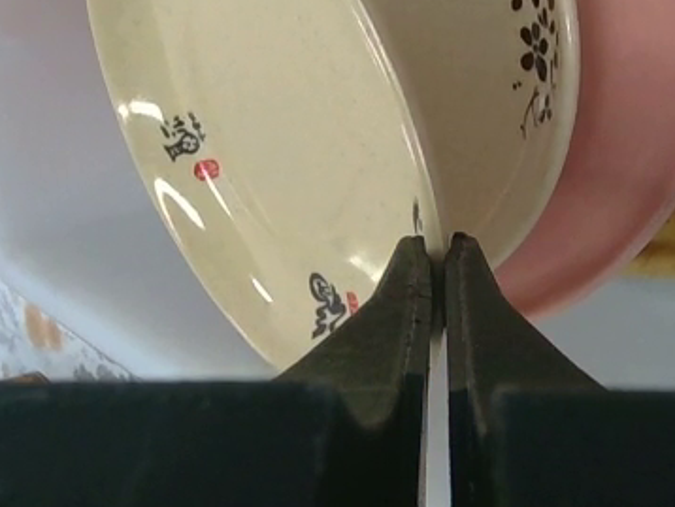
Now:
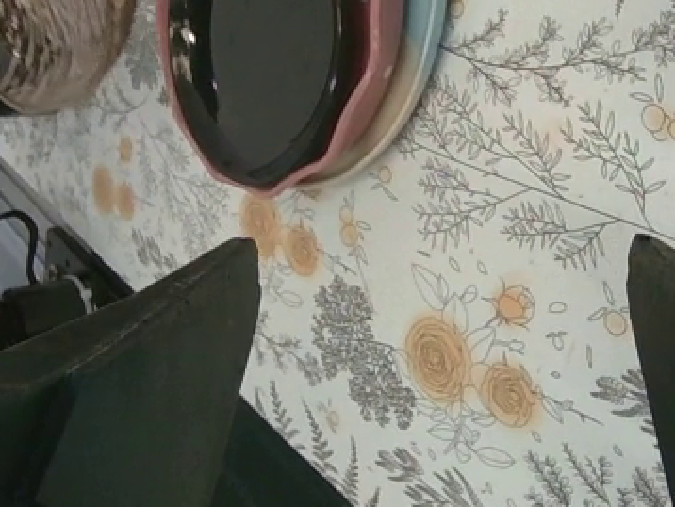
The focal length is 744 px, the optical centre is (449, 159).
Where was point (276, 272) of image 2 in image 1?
out of view
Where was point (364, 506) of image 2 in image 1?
out of view
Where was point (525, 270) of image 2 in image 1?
out of view
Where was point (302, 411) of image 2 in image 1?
out of view
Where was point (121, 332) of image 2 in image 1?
on the gripper
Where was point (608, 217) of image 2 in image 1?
out of view
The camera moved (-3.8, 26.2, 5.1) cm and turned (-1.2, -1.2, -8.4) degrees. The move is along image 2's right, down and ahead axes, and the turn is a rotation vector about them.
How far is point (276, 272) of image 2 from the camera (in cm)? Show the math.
In image 1: out of view, so can't triangulate
Estimated depth ≈ 41.9 cm
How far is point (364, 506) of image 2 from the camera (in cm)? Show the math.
In image 1: out of view, so can't triangulate
Estimated depth ≈ 38.1 cm
